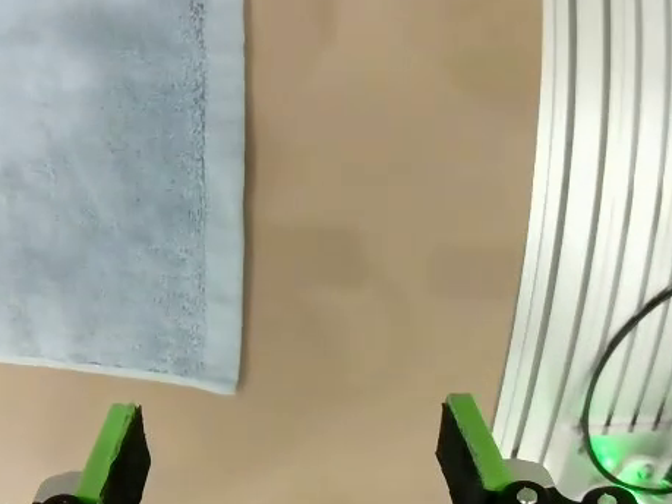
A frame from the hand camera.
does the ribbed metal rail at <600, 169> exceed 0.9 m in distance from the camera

No

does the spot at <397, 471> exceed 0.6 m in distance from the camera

No

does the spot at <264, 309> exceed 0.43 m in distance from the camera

No

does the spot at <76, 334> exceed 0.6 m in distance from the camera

No

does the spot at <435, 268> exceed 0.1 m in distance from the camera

Yes

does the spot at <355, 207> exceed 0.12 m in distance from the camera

Yes

